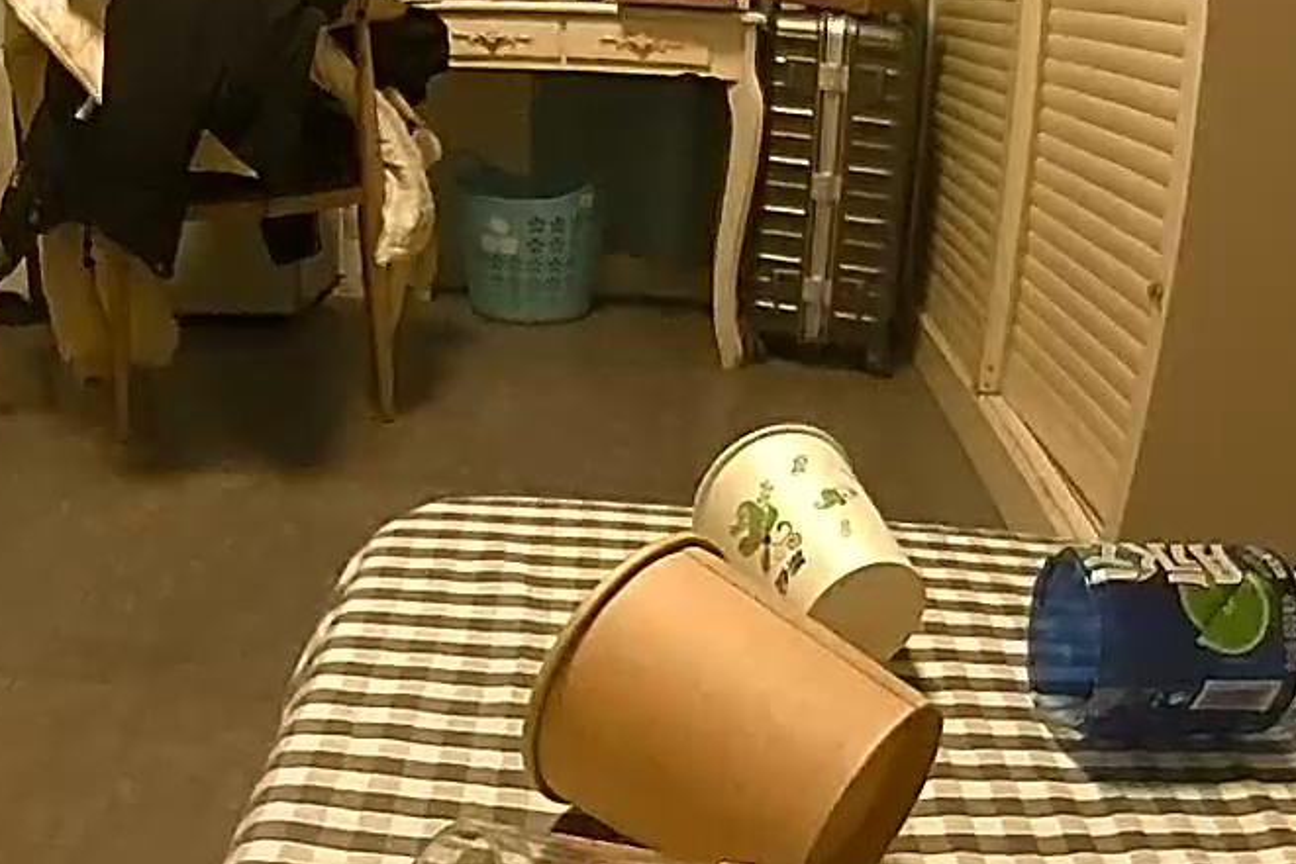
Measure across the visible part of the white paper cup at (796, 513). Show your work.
True size ~ 10.0 cm
Edge pixels: (726, 451), (919, 620)
Apparent size = sqrt((919 - 726)**2 + (620 - 451)**2) = 257 px
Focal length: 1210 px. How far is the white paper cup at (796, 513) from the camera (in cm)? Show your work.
Depth = focal length * true size / apparent size = 1210 * 10.0 / 257 = 47.1 cm
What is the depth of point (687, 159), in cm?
250.4
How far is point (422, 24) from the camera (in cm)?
187.8
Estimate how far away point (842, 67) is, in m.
2.085
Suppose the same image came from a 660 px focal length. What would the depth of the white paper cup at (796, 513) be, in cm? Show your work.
Depth = focal length * true size / apparent size = 660 * 10.0 / 257 = 25.7 cm
